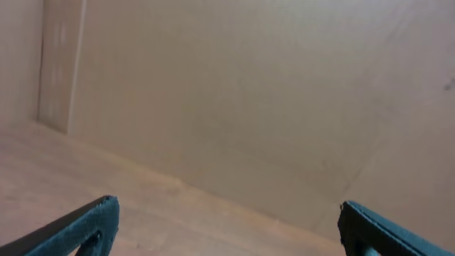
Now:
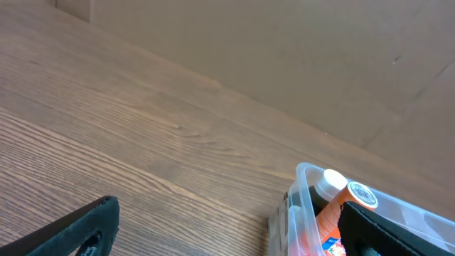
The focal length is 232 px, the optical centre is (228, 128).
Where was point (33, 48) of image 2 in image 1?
[11, 178]
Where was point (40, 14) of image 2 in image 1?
[22, 134]
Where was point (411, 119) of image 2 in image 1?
hidden
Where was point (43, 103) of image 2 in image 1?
hidden
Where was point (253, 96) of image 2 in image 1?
[211, 191]
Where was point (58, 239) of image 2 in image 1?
on the gripper
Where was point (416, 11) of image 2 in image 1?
[329, 130]
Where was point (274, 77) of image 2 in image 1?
[227, 176]
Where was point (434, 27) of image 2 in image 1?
[345, 140]
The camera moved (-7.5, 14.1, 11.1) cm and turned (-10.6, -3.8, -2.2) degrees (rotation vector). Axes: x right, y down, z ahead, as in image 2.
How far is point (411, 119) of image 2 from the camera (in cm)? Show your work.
In image 1: hidden, so can't triangulate
Depth ≈ 57.0 cm
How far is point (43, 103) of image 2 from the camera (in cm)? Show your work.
In image 1: hidden, so can't triangulate
Depth ≈ 32.1 cm
